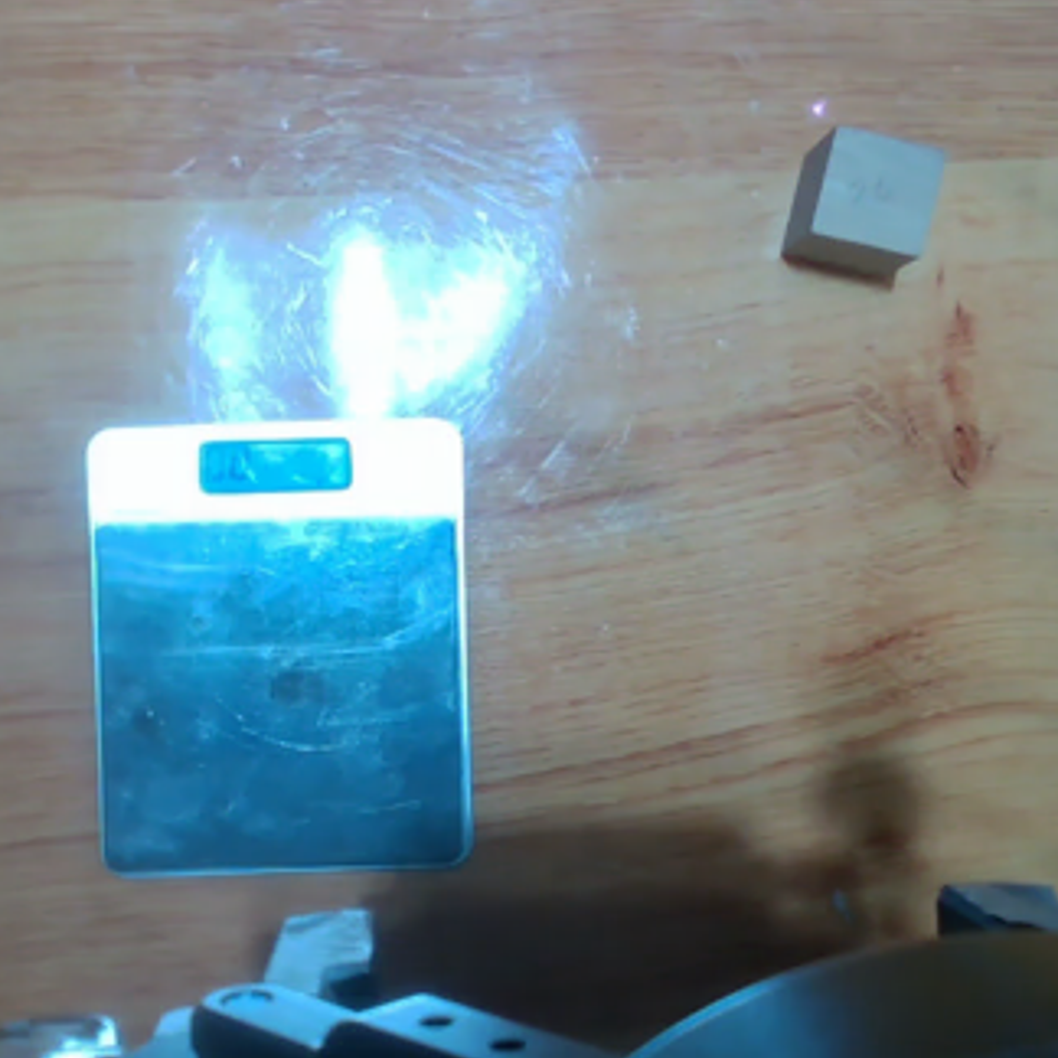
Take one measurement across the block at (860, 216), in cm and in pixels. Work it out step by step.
Real size ~ 3.5 cm
Opposite edges: (847, 269), (881, 136)
Size in the image = sqrt((881 - 847)**2 + (269 - 136)**2) = 137 px
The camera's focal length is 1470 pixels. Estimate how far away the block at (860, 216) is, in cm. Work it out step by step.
Distance from the camera = focal length * real size / size in the image = 1470 * 3.5 / 137 = 37.6 cm
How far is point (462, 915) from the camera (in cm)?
42.5
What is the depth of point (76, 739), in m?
0.42
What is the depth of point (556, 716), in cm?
42.5
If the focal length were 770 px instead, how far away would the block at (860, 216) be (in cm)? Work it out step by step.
Distance from the camera = focal length * real size / size in the image = 770 * 3.5 / 137 = 19.7 cm
